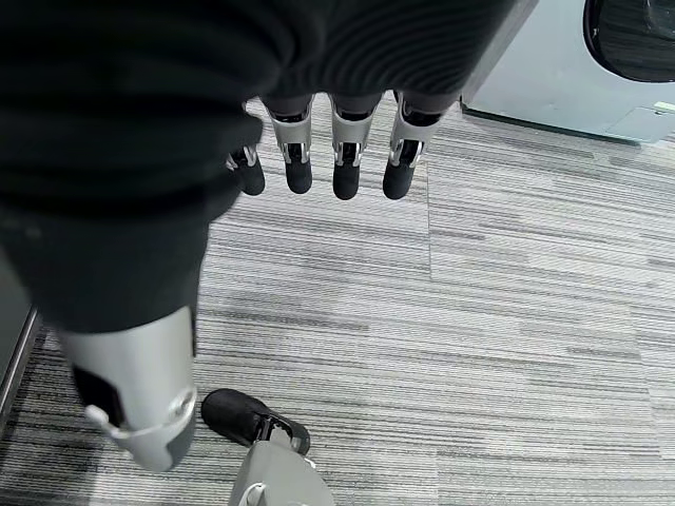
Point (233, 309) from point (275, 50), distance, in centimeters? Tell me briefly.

~59.3cm

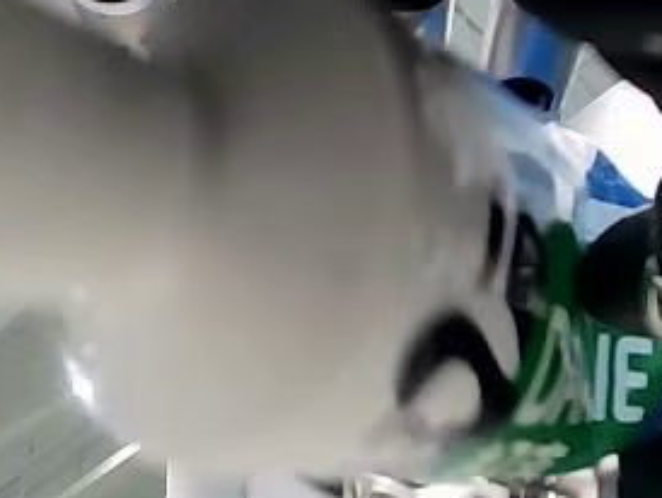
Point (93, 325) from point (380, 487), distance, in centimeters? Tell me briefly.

~12.4cm

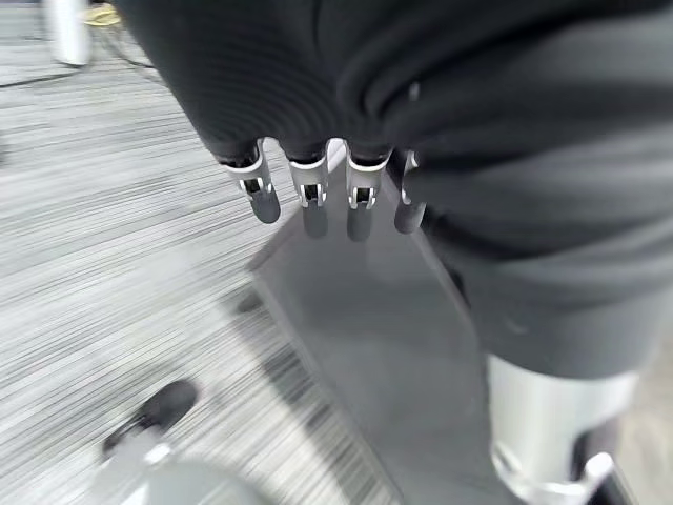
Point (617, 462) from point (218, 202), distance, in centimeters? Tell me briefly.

~81.2cm

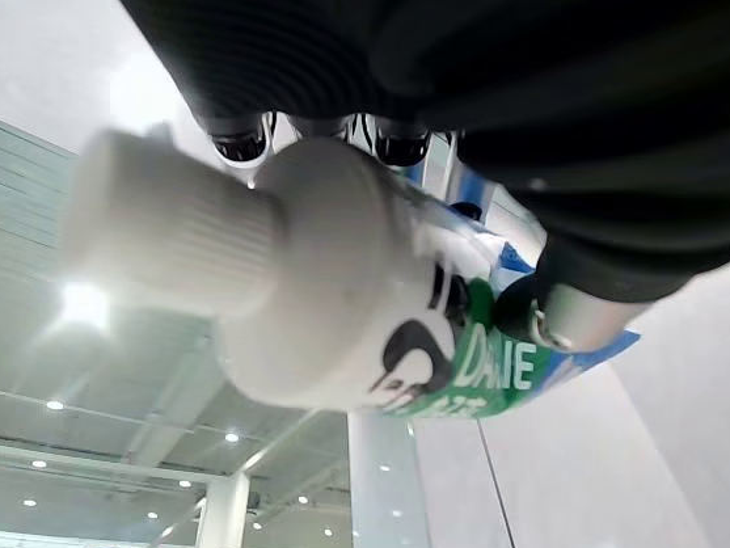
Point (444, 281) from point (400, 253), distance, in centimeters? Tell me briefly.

~1.9cm

